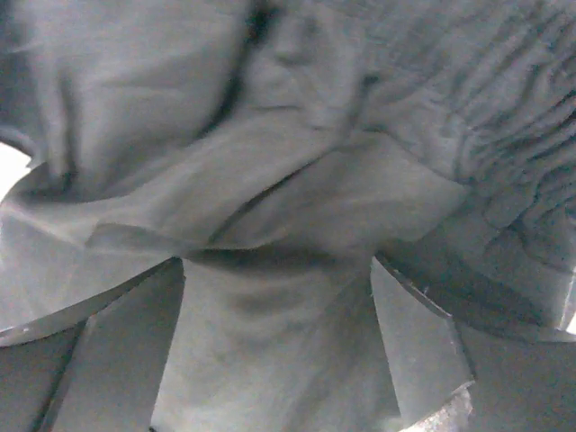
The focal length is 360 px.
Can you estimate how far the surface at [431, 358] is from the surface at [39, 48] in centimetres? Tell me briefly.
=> I'd say 18.8 cm.
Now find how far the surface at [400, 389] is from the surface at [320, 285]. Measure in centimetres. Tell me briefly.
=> Roughly 4.7 cm in a straight line.
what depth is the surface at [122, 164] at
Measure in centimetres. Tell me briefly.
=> Around 14.3 cm.
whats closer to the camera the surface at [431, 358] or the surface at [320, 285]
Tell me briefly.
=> Pretty sure it's the surface at [431, 358].
